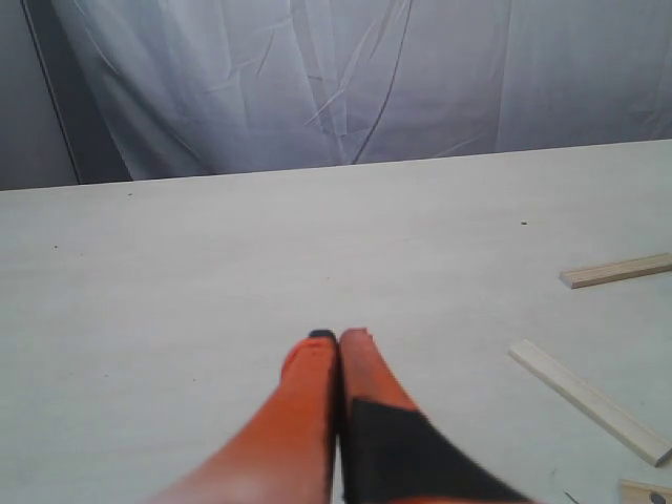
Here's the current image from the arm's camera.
In the wrist camera image, the vertical offset of the wooden stick at pixel (612, 419) from the gripper's pointing line is 15.6 cm down.
With respect to the fingers, the wooden stick at pixel (612, 419) is located on the right.
Only counting the approach direction, the wooden stick at pixel (612, 419) is forward of the fingertip plane by 16.5 cm.
